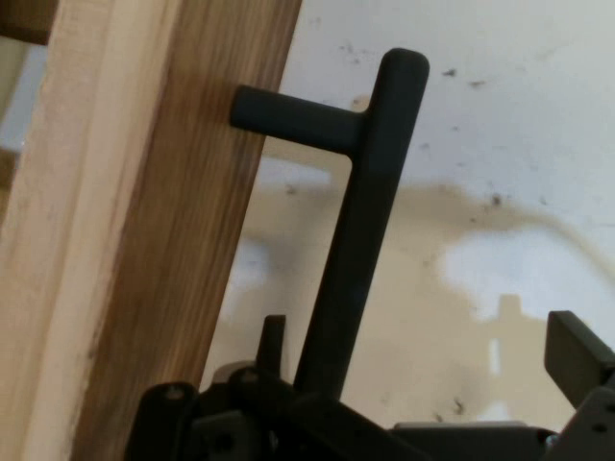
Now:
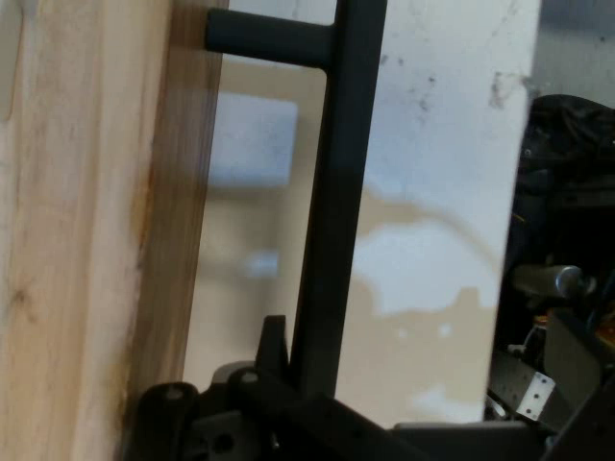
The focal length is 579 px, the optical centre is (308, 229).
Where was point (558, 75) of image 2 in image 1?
out of view
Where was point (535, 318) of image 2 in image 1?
out of view
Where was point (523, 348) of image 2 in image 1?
out of view
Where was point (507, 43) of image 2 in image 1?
out of view
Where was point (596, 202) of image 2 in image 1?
out of view
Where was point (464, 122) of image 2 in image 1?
out of view
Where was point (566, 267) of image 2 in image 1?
out of view
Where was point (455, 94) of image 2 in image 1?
out of view
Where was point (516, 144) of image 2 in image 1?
out of view
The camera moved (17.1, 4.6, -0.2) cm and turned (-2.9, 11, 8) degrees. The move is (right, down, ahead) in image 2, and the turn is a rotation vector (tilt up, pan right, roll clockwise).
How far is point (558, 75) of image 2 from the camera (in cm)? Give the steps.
Match in image 1: out of view, so can't triangulate
Depth by eye ≈ 88.5 cm
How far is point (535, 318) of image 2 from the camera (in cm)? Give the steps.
Match in image 1: out of view, so can't triangulate
Depth by eye ≈ 65.8 cm
